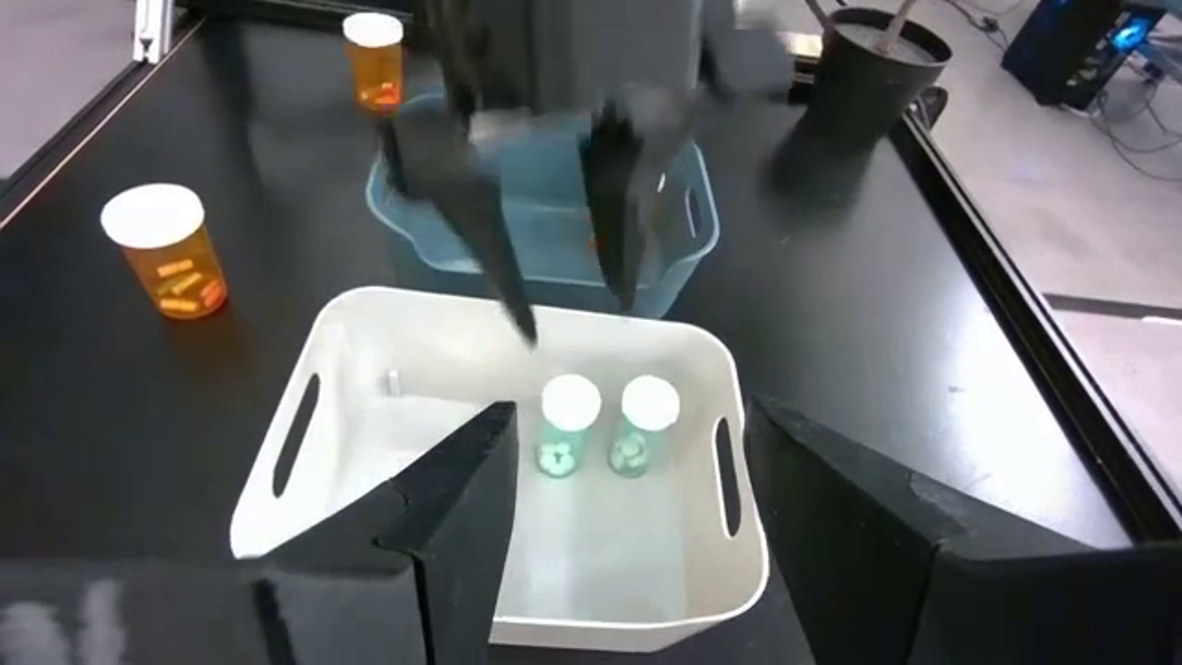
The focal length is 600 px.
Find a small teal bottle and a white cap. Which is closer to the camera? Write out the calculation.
Small teal bottle: at (651, 407), depth ~ 27.8 cm
White cap: at (154, 215), depth ~ 31.1 cm
Comparison: 27.8 < 31.1
Closer to the camera: small teal bottle
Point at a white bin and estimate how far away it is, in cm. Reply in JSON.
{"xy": [630, 571], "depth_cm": 28.7}
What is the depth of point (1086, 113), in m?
2.82
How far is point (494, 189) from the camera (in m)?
0.19
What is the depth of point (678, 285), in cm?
35.4
